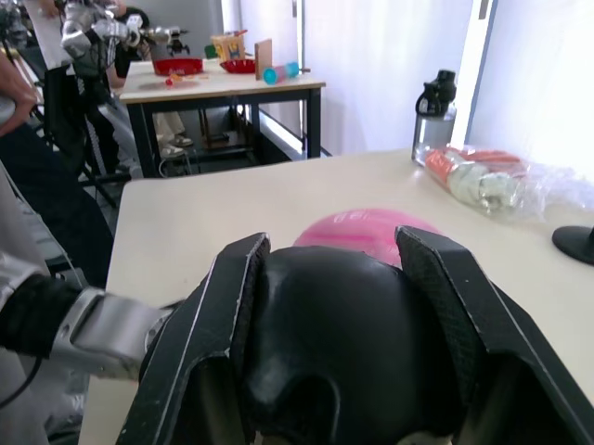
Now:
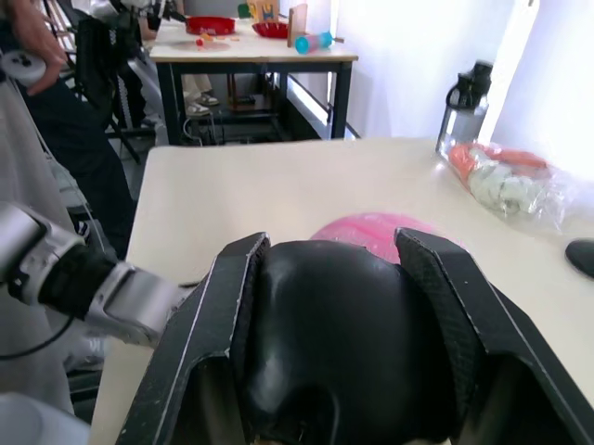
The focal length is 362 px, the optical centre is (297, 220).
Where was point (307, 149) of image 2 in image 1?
[285, 168]
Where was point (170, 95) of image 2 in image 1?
[143, 135]
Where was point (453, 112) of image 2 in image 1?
[423, 120]
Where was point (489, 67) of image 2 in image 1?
[452, 73]
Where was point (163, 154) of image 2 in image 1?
[139, 186]
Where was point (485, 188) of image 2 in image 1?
[465, 187]
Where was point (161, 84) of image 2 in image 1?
[134, 126]
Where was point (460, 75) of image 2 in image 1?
[426, 84]
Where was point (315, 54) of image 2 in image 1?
[283, 84]
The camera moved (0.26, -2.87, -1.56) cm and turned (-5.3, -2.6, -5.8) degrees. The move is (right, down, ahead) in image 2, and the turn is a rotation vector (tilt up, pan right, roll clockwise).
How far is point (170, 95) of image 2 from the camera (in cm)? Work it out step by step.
Same point in image 1: (143, 135)
Lens distortion: small
Without the rotation = (143, 135) rotated by (5.3, 2.6, 5.8) degrees = (169, 86)
Shift in y = 86 - 95 = -9 px, too small to triangulate
Estimated depth ≈ 141.7 cm
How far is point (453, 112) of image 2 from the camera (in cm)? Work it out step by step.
Same point in image 1: (423, 120)
Lens distortion: small
Without the rotation = (423, 120) rotated by (5.3, 2.6, 5.8) degrees = (457, 96)
Shift in y = 96 - 112 = -16 px
Pixels from centre = 96 - 220 = -124 px
Depth = (focal length * move down - pixels from centre * move ahead) / shift = (362 * (-2.87) - (-124) * (-1.56)) / (-16) = (-1038.94 - 193.44) / (-16) = -1232.38 / (-16) = 77.0 cm
